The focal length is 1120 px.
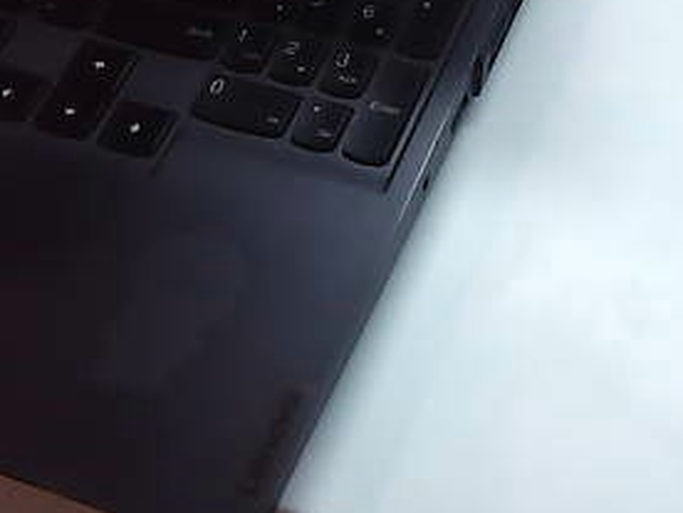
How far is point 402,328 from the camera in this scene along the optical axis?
300 millimetres

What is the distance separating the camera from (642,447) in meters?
0.27

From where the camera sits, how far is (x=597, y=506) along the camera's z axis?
26.5cm

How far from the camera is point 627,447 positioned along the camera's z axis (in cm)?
27.1

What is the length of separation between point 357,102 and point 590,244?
0.245ft

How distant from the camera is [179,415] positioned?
27.6 cm

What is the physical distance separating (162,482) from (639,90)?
171mm

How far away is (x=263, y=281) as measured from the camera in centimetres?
28.9

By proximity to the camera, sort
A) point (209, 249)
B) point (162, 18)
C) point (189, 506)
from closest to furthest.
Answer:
point (189, 506) → point (209, 249) → point (162, 18)

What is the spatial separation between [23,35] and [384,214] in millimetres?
127

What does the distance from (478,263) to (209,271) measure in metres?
0.07

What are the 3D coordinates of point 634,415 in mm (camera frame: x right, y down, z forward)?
(73, 40, 274)

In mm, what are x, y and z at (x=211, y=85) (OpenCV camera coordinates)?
(-36, -48, 323)

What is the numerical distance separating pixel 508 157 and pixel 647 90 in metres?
0.05

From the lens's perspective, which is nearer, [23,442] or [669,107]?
[23,442]

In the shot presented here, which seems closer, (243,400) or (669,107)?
(243,400)

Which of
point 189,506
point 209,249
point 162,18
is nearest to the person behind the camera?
point 189,506

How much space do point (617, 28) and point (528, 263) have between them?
0.09m

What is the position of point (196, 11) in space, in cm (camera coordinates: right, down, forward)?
(-4.2, -7.2, 33.9)

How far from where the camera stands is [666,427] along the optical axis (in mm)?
271

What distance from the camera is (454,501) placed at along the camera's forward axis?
273mm

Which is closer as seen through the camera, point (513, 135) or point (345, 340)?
point (345, 340)

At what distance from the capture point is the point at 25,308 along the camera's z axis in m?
0.30
